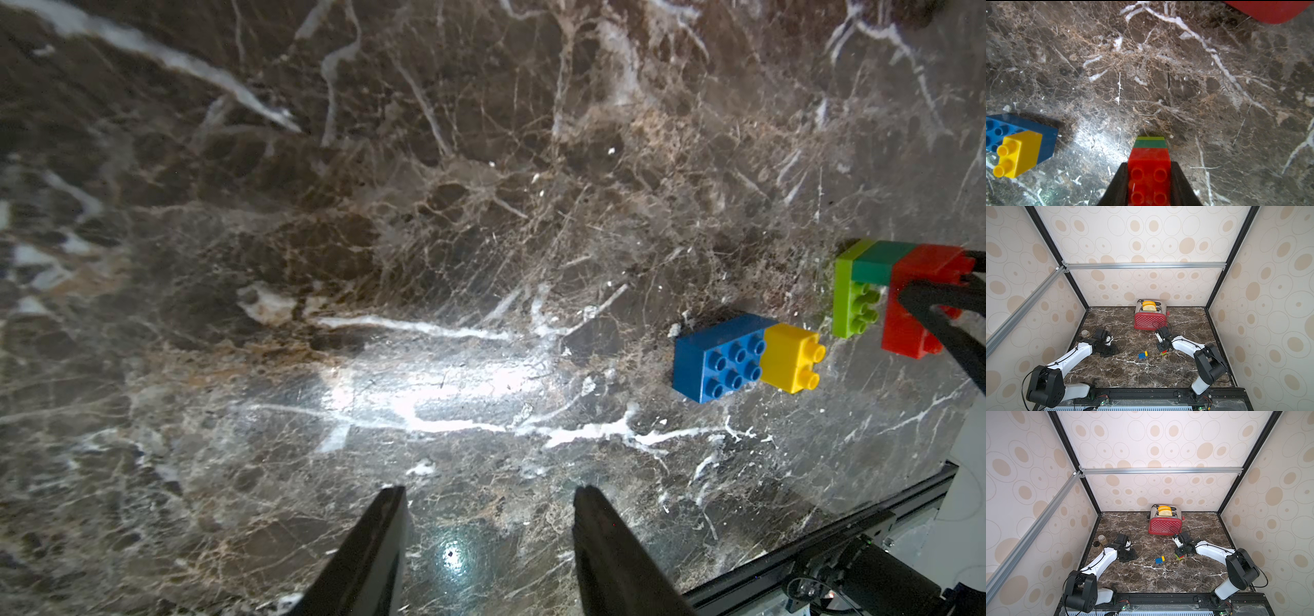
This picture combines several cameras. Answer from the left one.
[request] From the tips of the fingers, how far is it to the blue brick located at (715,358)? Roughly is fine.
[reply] Approx. 16 cm
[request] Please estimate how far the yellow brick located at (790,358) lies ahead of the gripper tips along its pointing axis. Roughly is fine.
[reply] Approx. 10 cm
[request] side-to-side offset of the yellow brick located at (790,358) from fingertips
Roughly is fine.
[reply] 17 cm to the right
